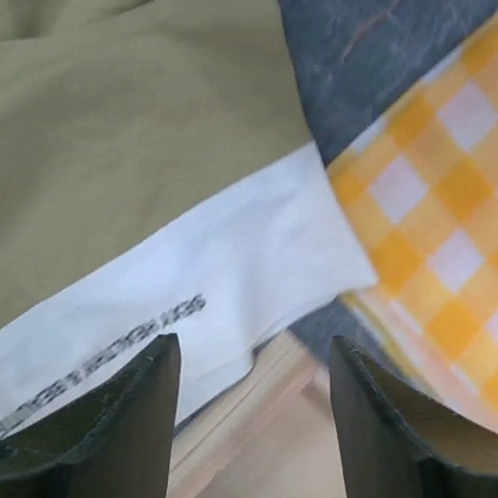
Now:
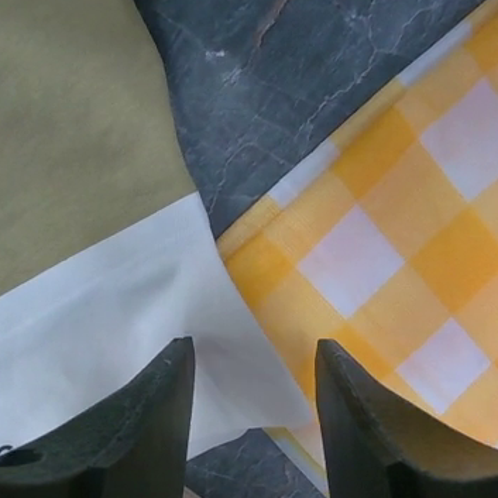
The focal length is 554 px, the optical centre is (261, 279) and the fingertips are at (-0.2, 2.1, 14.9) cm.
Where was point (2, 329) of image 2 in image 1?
[201, 222]
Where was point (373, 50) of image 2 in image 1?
[406, 64]
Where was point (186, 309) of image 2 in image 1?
[304, 215]
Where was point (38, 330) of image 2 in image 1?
[221, 223]
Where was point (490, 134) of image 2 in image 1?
[476, 112]
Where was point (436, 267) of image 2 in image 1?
[448, 193]
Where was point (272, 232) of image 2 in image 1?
[353, 167]
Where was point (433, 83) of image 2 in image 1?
[442, 82]
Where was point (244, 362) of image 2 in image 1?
[336, 248]
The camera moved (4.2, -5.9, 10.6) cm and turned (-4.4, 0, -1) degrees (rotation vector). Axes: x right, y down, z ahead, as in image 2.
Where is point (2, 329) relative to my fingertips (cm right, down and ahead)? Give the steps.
Match in image 1: (201, 222)
Lens distortion: small
Corrected for the turn = (201, 222) rotated by (4.4, 0, 1) degrees = (202, 178)
Disparity in x = 202 − 2 = 200 px
Pixels from centre = 202 − 261 = -59 px
Depth = (focal length × move right − pixels from centre × move ahead) ÷ disparity = (554 × 4.2 − (-59) × 10.6) ÷ 200 = (2326.8 − (-625.4)) ÷ 200 = 2952.2 ÷ 200 = 14.8 cm
Right of the camera = (x − centre x) × depth ÷ focal length = (2 − 261) × 14.8 ÷ 554 = -6.9 cm
Down from the camera = (y − centre y) × depth ÷ focal length = (329 − 279) × 14.8 ÷ 554 = 1.3 cm
Offset = (right, down, depth) − fingertips = (-6.9, 1.3, 14.8) − (-0.2, 2.1, 14.9) = (-6.7, -0.8, -0.1) cm
Would closing now pinch that exact spot? no
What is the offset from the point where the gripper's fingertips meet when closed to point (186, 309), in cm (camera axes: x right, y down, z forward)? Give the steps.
Match in image 1: (304, 215)
Lens distortion: small
Corrected for the turn = (304, 215) rotated by (4.4, 0, 1) degrees = (306, 172)
Disparity in y = 172 − 309 = -137 px
Pixels from centre = 172 − 279 = -107 px
Depth = (focal length × move down − pixels from centre × move ahead) ÷ disparity = (554 × (-5.9) − (-107) × 10.6) ÷ (-137) = (-3268.6 − (-1134.2)) ÷ (-137) = -2134.4 ÷ (-137) = 15.6 cm
Right of the camera = (x − centre x) × depth ÷ focal length = (186 − 261) × 15.6 ÷ 554 = -2.1 cm
Down from the camera = (y − centre y) × depth ÷ focal length = (309 − 279) × 15.6 ÷ 554 = 0.8 cm
Offset = (right, down, depth) − fingertips = (-2.1, 0.8, 15.6) − (-0.2, 2.1, 14.9) = (-1.9, -1.3, 0.7) cm
Would closing now pinch that exact spot? maybe
